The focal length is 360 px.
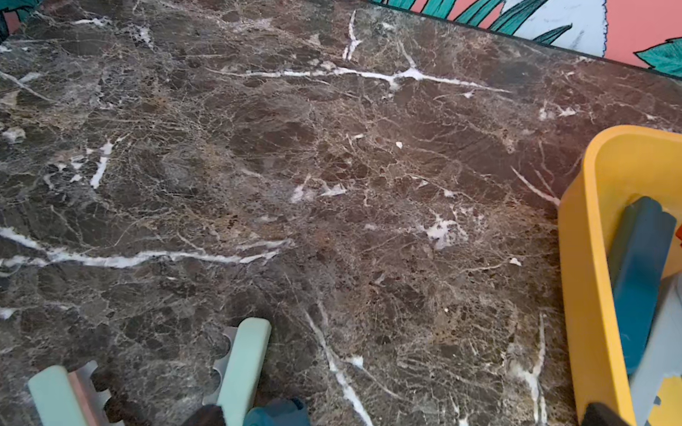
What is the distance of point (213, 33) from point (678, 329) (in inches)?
17.94

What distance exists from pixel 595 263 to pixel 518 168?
0.134 metres

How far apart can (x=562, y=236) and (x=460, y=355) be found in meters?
0.115

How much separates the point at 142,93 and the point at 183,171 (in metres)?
0.087

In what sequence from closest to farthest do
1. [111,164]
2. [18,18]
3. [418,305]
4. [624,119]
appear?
[418,305], [111,164], [624,119], [18,18]

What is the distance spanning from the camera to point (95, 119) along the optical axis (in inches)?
13.12

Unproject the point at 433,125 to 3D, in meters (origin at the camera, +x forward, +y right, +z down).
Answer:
(0.333, 0.089, -0.077)

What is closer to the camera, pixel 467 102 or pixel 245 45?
pixel 467 102

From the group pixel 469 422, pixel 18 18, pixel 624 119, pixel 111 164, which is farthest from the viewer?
pixel 18 18

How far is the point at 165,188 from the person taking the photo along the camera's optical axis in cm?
30.4

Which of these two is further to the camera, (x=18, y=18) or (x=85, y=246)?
(x=18, y=18)

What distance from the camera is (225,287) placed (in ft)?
0.884

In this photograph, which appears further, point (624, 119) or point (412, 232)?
point (624, 119)

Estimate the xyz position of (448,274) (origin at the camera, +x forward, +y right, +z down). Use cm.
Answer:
(27.0, 8.3, 4.4)

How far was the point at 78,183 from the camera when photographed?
1.006 feet

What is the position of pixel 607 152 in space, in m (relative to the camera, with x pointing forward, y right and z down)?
(0.249, 0.203, -0.043)

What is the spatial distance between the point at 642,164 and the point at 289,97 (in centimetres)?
30.4

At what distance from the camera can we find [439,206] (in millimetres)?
296

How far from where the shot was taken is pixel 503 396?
23.1cm

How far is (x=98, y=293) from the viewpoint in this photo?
0.885 feet

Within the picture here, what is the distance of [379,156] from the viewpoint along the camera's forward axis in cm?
31.8

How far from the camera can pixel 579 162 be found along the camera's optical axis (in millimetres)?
314

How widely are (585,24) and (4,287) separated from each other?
0.569 meters
